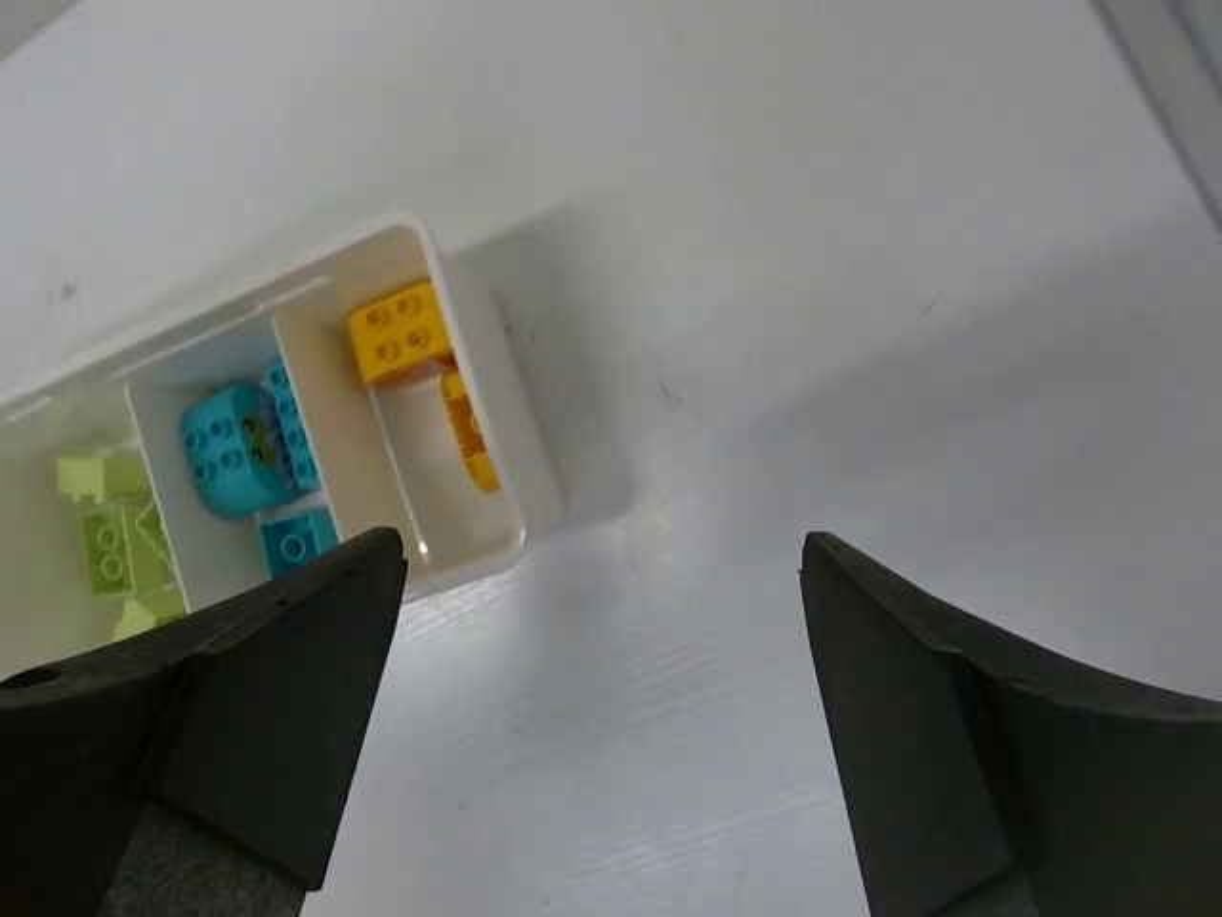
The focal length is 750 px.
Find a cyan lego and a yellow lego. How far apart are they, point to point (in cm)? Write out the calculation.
Cyan lego: pixel (231, 434), depth ≈ 35.5 cm
Yellow lego: pixel (401, 339), depth ≈ 33.6 cm
Offset in the image plane ≈ 9.7 cm
Depth offset = 35.5 - 33.6 = 1.9 cm
Total distance = √(offset in the image plane² + depth offset²) = √(9.7² + 1.9²) = 9.9 cm
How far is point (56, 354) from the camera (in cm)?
43.4
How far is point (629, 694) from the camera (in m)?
0.359
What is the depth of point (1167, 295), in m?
0.306
